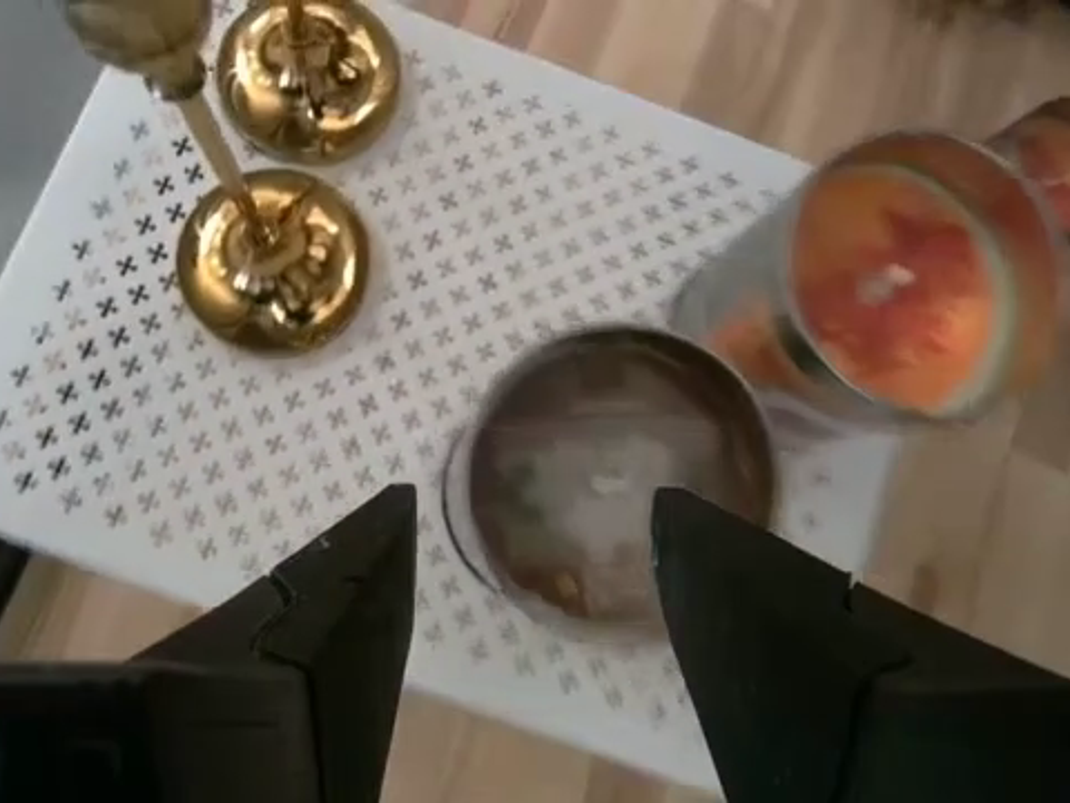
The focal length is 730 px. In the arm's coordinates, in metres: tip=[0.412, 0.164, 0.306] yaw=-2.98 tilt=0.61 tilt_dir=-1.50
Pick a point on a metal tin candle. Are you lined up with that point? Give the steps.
Metal tin candle: at (874, 302)
Spot straight below the gripper: (503, 557)
Error right in the image ≈ 0.101 m
Error up in the image ≈ 0.068 m
Image right, in the arm's axes = (cos(yaw), sin(yaw)) = (cos(-2.98), sin(-2.98)) = (-0.987, -0.161)
Image up, in the arm's axes = (-sin(yaw), cos(yaw)) = (0.161, -0.987)
Move = error right · image right + error up · image up = 0.101 · (-0.987, -0.161) + 0.068 · (0.161, -0.987) = (-0.089, -0.083) m
Goal = tip + move = (0.412, 0.164) + (-0.089, -0.083) = (0.323, 0.081) m
Length of the move = √((-0.089)² + (-0.083)²) = 0.122 m
Lined up (within 0.02 m)? 0.122 ≥ 0.02, so no
